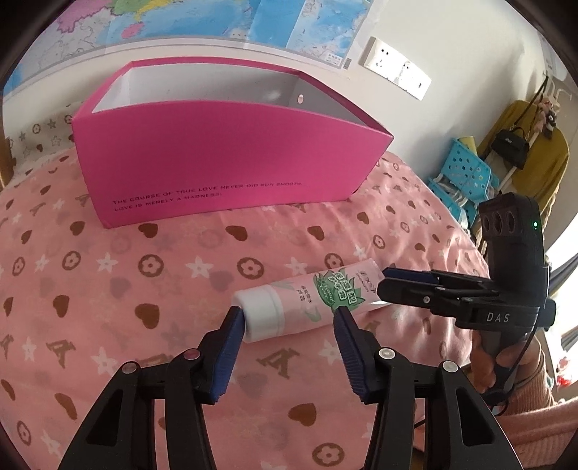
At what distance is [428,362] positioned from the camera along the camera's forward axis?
0.538ft

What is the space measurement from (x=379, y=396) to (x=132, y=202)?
0.199 metres

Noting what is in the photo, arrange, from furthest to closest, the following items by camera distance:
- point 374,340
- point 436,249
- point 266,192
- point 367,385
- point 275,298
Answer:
point 436,249, point 266,192, point 275,298, point 374,340, point 367,385

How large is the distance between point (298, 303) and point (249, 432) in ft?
0.290

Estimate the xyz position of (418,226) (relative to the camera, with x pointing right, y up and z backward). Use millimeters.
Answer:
(201, 43, -305)

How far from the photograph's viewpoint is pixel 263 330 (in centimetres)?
11.9

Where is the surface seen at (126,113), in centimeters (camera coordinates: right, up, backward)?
(-9.8, 8.4, -8.6)

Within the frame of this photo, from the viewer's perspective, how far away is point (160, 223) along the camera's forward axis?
169 millimetres

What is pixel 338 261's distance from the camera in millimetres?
207

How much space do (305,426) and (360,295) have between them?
0.335 ft

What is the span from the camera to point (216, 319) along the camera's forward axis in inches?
5.52

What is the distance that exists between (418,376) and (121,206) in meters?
0.217

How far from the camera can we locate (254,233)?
0.642ft

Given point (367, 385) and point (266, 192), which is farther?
point (266, 192)

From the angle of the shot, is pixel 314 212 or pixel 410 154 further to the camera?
pixel 410 154

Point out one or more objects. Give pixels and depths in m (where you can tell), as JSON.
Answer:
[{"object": "open magenta box", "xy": [224, 162], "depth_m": 0.157}, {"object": "socket panel", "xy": [397, 72]}, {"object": "pink bedspread", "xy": [108, 289], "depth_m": 0.120}]

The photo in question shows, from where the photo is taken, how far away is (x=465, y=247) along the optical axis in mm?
326

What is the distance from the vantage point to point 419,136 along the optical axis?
57.1 centimetres
